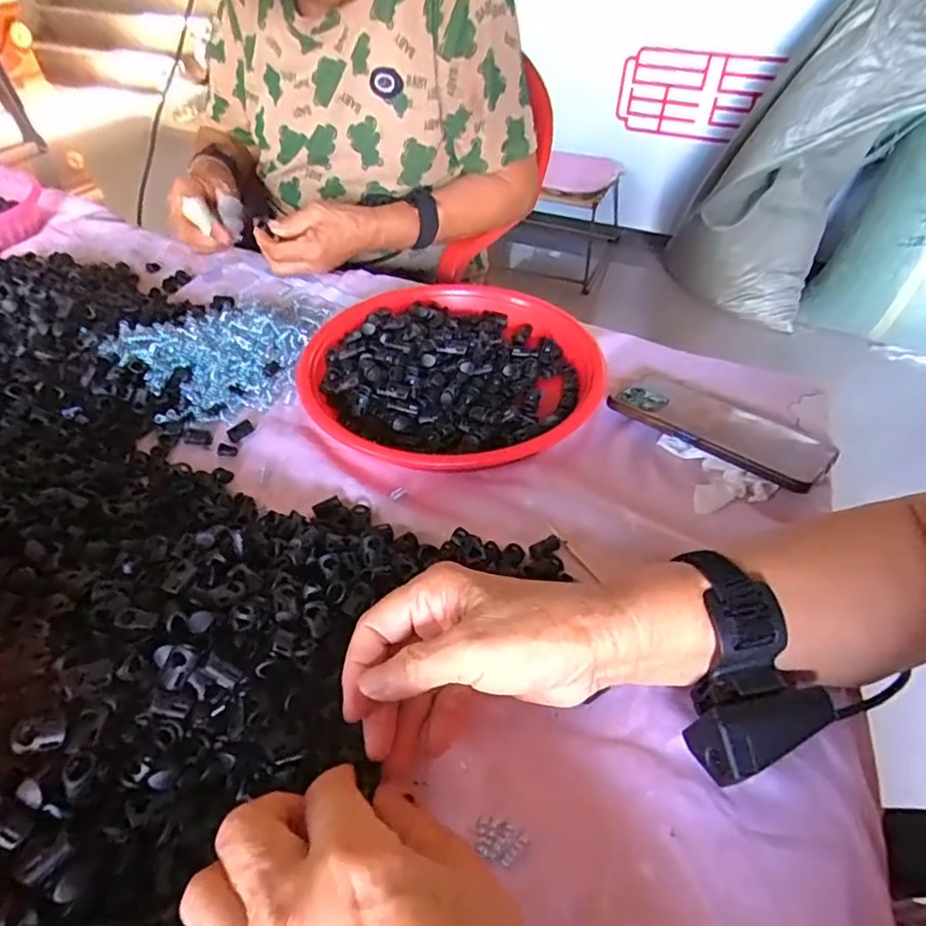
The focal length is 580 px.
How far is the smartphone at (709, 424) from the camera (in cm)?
46.3
